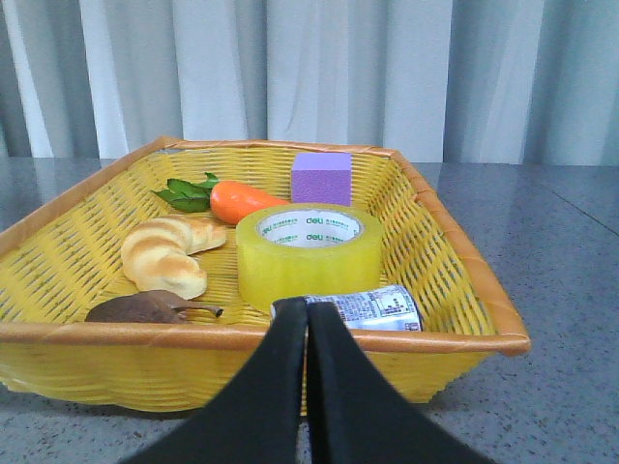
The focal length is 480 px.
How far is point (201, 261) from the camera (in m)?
0.41
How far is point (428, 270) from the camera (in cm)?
32.6
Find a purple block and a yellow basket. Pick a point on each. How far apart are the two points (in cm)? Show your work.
Purple block: pixel (321, 174), depth ≈ 46.5 cm
Yellow basket: pixel (61, 268), depth ≈ 32.0 cm
Difference in the image plane ≈ 19.4 cm
Depth difference = 46.5 - 32.0 = 14.5 cm
Total distance = √(difference in the image plane² + depth difference²) = √(19.4² + 14.5²) = 24.2 cm
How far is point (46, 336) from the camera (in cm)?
19.6
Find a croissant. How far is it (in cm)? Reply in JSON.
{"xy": [158, 246], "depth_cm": 35.4}
